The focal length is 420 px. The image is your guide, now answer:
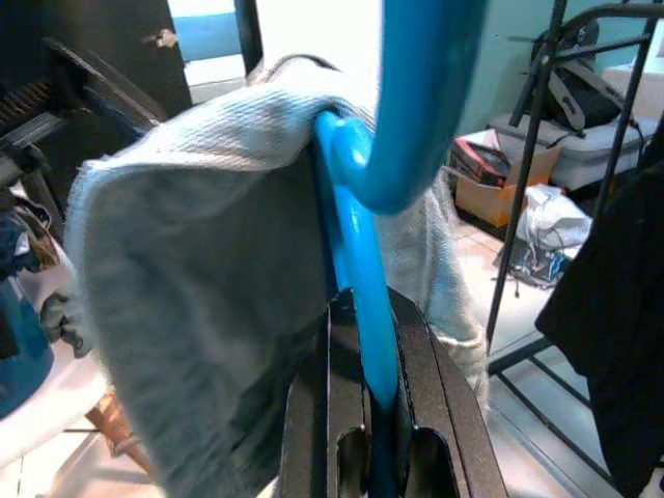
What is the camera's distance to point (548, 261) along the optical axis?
1.406 metres

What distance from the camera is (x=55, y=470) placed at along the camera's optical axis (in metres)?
0.982

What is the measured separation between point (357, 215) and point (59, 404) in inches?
33.00

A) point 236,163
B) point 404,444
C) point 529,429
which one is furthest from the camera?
point 529,429

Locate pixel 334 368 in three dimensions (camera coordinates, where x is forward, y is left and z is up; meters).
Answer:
(0.072, 0.000, -0.022)

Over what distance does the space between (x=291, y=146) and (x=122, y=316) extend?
0.058 m

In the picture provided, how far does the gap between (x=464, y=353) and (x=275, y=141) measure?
8.4cm

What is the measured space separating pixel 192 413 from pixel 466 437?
0.090 meters

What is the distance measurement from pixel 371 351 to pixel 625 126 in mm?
977

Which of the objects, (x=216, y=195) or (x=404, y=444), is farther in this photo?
(x=216, y=195)

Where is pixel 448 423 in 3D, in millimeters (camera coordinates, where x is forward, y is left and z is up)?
(65, -18, -28)

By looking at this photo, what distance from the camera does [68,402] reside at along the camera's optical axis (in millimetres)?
713

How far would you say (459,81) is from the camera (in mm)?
53

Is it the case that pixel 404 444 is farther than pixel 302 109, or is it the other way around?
pixel 302 109

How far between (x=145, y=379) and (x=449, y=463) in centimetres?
8.7

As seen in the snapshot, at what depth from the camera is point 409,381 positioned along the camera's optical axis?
70 mm

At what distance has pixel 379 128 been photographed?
5.7 centimetres

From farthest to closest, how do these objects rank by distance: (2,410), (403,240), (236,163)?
(2,410), (403,240), (236,163)

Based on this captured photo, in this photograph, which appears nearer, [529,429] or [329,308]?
[329,308]

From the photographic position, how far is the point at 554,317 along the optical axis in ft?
2.035

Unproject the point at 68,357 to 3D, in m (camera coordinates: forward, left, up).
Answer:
(0.769, 0.486, -0.210)

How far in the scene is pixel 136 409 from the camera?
116 millimetres

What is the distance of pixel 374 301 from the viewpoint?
0.073 m
